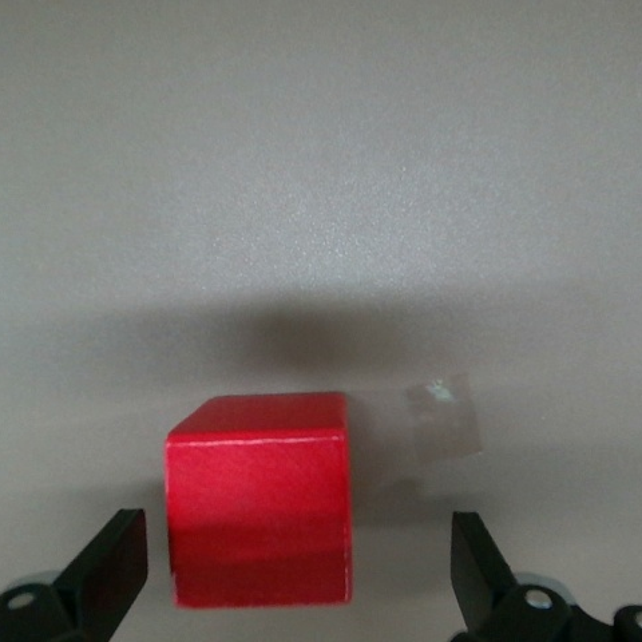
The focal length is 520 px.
In this picture, how far from the camera is the red block (inches)? Leave out the unit. 5.1
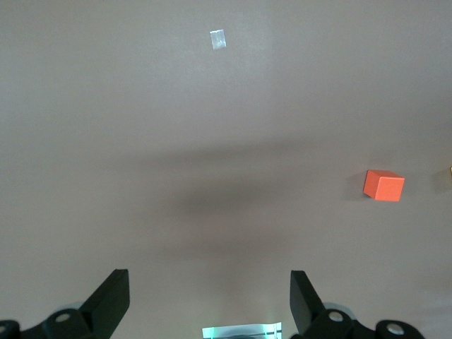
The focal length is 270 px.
In this picture, how far from the camera is the small white scrap @ (217,35) (inches)? Leave out the unit. 19.0
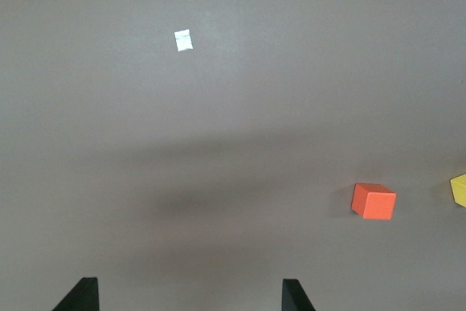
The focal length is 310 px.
In this picture, how far from the camera is the small white scrap @ (182,37) (inches)? Leave out the unit. 19.4
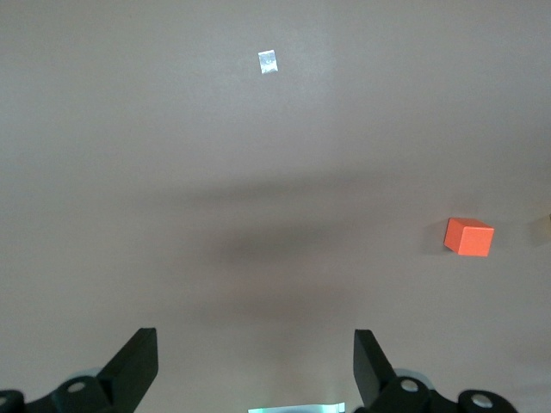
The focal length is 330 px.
In this picture, how far from the camera is the small white scrap @ (269,64) (inches)? Leave out the unit. 19.3
